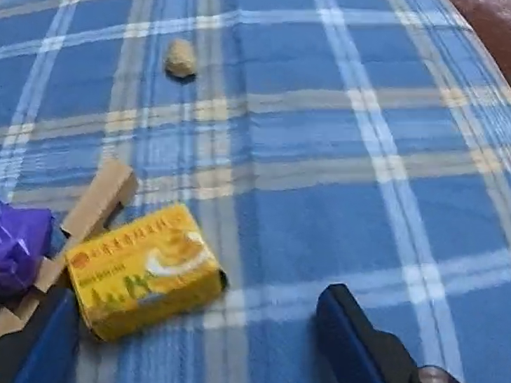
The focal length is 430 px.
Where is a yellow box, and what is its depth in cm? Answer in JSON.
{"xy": [151, 268], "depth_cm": 11.9}
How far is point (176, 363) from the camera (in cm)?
11.8
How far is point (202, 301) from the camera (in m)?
0.127
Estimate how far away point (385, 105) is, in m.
0.172
